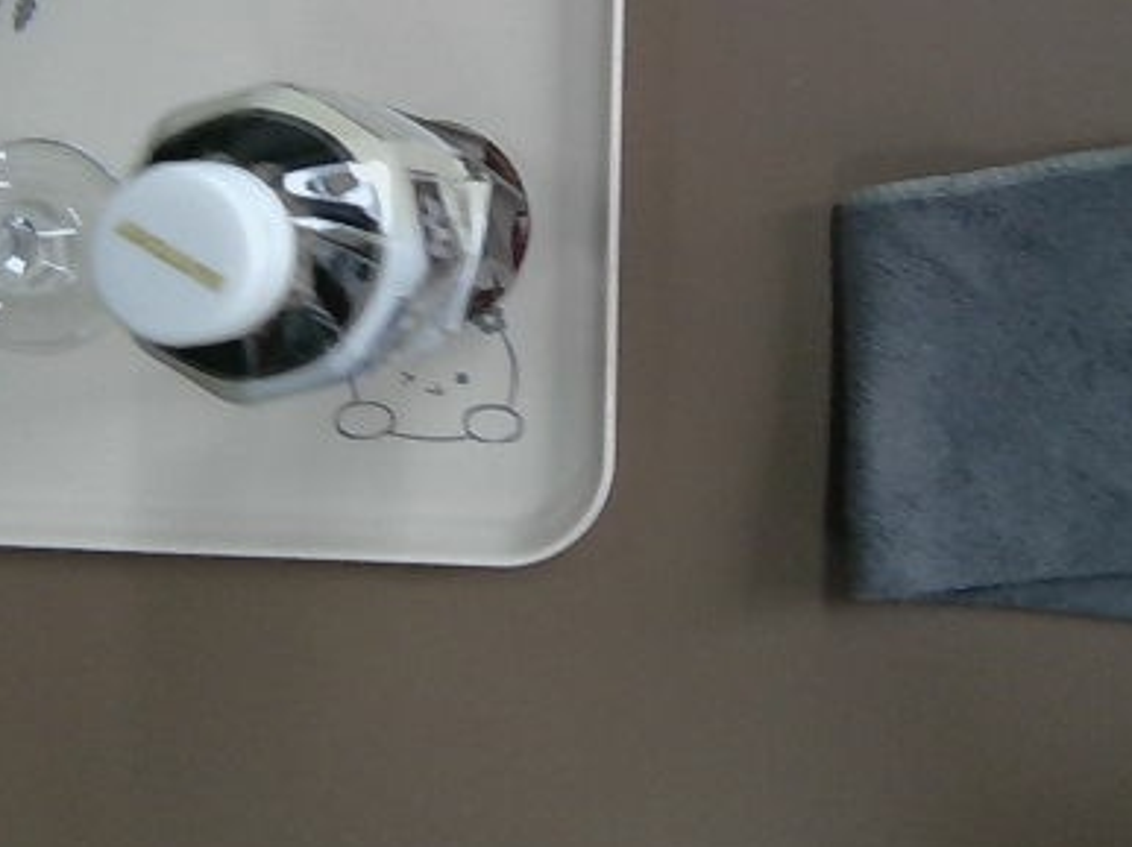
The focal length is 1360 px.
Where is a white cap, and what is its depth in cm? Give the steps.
Position in the image: (195, 238)
Edges: (95, 254), (294, 254)
Apparent size = 294 - 95 = 199 px
Actual size: about 3.4 cm
Distance from the camera = focal length * actual size / apparent size = 1360 * 3.4 / 199 = 23.2 cm
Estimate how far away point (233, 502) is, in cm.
43.8
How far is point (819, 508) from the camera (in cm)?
41.7
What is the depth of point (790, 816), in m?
0.420
